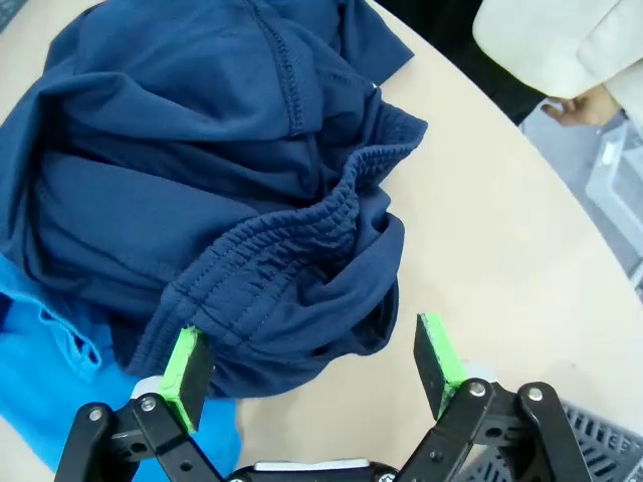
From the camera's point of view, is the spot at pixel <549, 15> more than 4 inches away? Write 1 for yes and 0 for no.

1

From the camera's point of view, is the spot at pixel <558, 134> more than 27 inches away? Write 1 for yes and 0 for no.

1

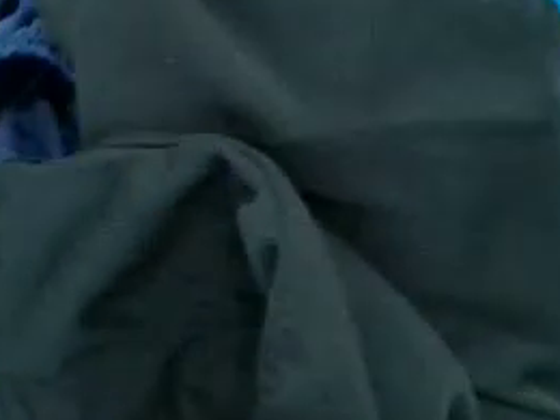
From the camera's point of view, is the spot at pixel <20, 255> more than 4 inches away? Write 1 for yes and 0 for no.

1

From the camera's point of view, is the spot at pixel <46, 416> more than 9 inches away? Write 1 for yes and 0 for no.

0

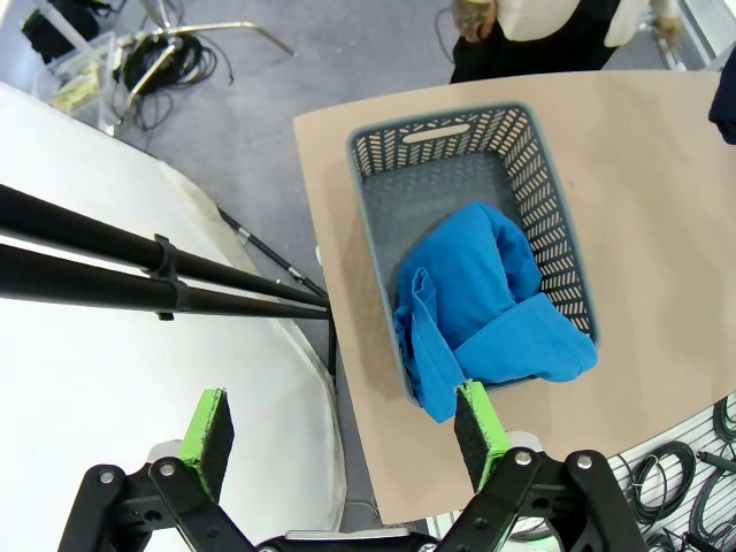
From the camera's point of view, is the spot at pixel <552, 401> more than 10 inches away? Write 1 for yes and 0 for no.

1

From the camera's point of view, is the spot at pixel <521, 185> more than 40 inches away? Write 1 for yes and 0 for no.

0

